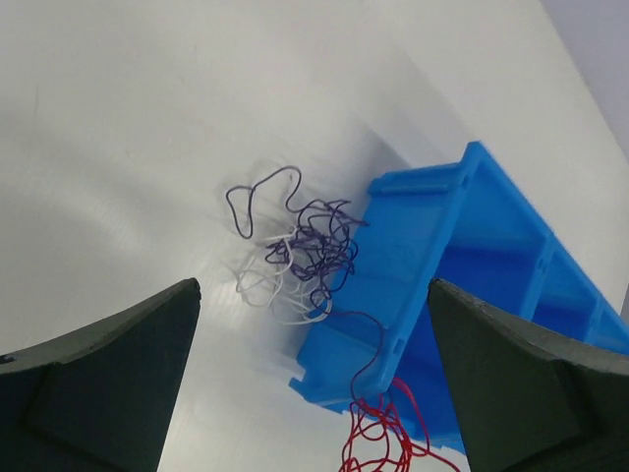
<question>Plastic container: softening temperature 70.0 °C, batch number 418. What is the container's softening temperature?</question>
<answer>70.0 °C</answer>
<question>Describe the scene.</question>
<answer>A blue plastic organizer with compartments sits on a pale surface, between two dark gripper fingers. Tangled purple and white strings lie beside and against it, and red strings hang over its lower edge.</answer>
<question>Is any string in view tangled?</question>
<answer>Yes, some of the string is tangled.</answer>
<question>How far ahead of the fingertips, along the gripper's axis, is the purple-and-white knot seen at column 305, row 251? (Unit: millimetres)</question>
<answer>132</answer>
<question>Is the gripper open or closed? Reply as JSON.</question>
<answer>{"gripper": "open"}</answer>
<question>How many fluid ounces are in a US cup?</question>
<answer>There are 8 US fluid ounces in a US cup.</answer>
